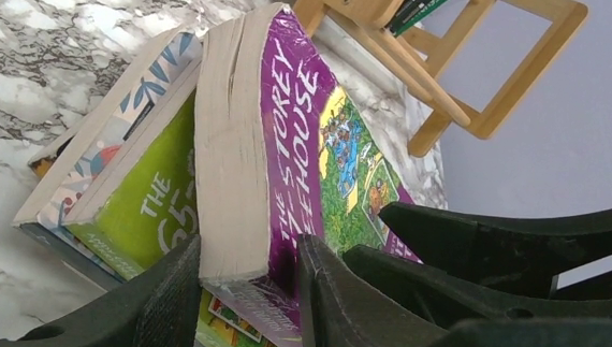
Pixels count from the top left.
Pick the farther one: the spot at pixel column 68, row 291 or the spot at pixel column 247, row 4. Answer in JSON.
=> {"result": "spot at pixel column 247, row 4"}
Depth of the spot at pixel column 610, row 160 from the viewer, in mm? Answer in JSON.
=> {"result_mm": 742}
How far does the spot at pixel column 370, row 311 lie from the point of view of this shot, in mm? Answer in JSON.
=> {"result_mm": 85}
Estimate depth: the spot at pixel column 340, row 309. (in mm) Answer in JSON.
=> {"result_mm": 85}
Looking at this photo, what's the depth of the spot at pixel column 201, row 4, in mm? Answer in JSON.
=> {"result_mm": 361}
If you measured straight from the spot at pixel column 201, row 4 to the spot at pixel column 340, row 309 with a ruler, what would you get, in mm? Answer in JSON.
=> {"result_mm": 329}
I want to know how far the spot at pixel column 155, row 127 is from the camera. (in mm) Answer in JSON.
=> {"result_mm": 194}
